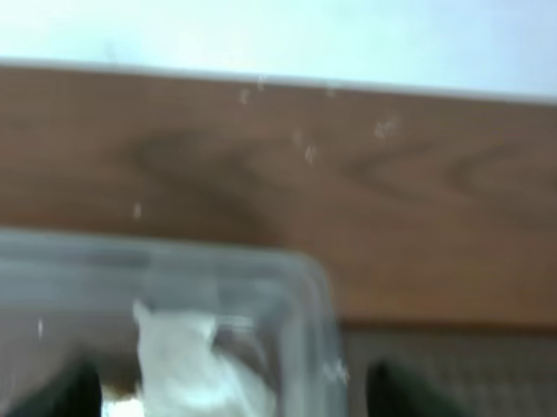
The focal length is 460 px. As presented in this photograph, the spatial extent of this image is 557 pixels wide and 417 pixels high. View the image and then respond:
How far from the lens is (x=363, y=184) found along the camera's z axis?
0.413 meters

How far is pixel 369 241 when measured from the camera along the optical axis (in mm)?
383

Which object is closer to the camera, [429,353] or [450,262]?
[429,353]

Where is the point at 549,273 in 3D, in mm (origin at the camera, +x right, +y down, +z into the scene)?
(223, 55, 402)

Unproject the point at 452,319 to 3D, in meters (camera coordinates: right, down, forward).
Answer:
(0.131, 0.085, 0.362)

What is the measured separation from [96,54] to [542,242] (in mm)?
429

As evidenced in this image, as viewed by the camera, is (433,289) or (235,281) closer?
(235,281)

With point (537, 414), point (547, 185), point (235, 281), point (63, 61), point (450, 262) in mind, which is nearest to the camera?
point (235, 281)

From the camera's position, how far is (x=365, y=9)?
40.0 cm

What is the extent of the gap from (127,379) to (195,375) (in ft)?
0.188

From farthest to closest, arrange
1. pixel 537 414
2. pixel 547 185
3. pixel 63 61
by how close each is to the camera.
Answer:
1. pixel 547 185
2. pixel 63 61
3. pixel 537 414

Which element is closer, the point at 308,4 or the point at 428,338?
the point at 428,338

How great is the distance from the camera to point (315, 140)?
428 mm

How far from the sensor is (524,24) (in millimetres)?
427

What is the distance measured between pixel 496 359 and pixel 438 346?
4.5 cm

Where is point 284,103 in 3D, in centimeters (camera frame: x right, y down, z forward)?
(0.4, -10.0, 44.4)

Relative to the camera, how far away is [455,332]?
35.3cm

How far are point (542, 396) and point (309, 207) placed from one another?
21.6 centimetres

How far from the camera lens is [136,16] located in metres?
0.386

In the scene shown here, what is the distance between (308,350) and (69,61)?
1.130 ft

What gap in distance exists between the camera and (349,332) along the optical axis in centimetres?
33.1

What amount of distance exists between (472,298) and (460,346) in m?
0.047

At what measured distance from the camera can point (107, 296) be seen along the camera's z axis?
28.1cm
